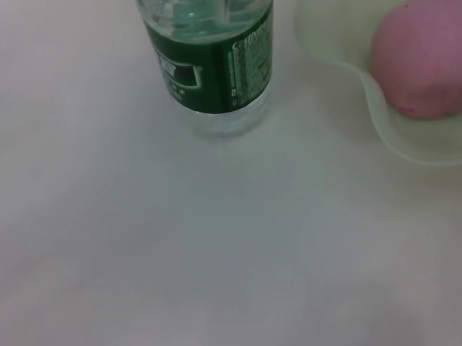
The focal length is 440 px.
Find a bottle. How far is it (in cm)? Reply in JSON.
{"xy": [213, 65], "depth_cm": 19.6}
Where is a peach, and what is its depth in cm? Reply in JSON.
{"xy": [426, 65], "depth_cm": 21.8}
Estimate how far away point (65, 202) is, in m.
0.25
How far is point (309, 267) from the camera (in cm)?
22.4
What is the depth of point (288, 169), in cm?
24.7
